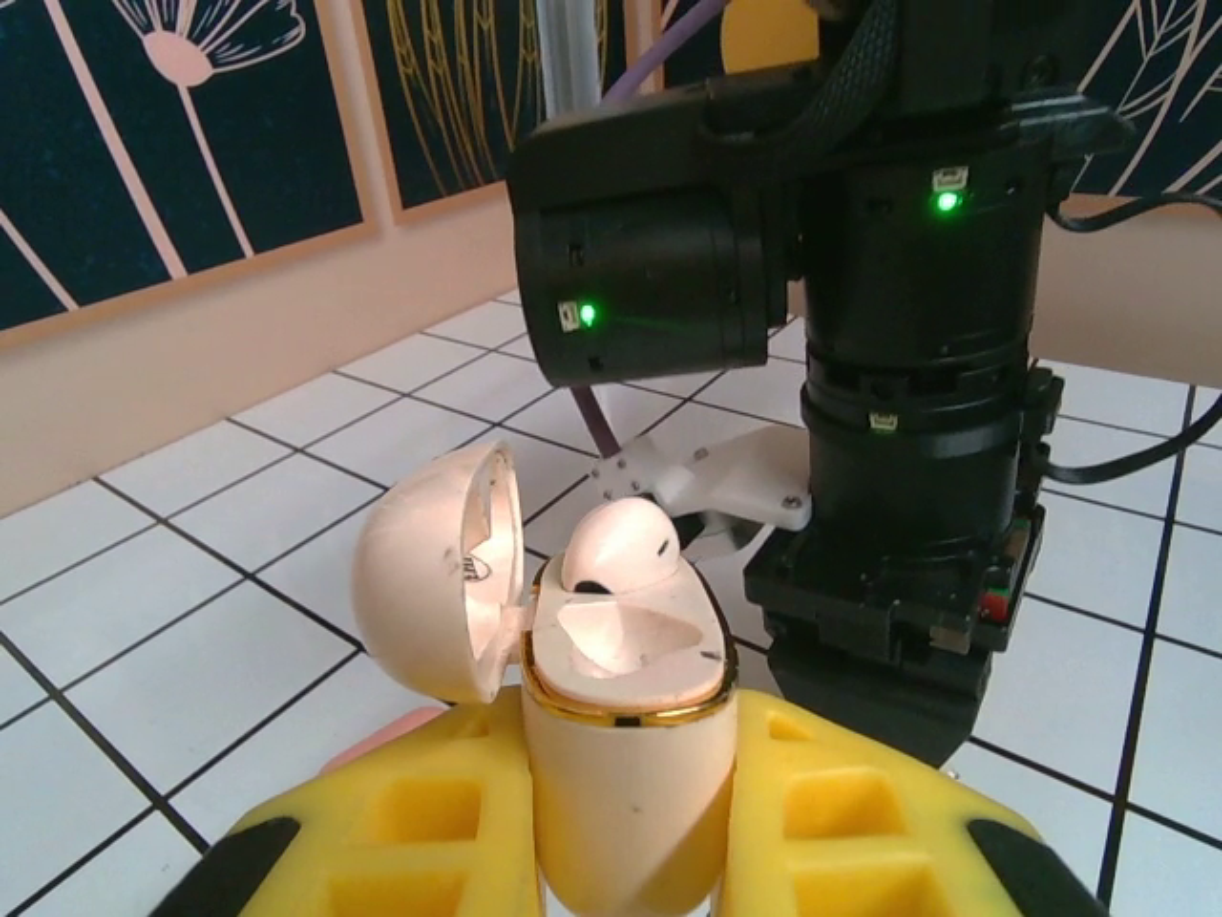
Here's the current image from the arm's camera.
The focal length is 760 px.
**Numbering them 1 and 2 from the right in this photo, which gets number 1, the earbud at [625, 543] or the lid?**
the earbud

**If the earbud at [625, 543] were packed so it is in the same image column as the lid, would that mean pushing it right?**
no

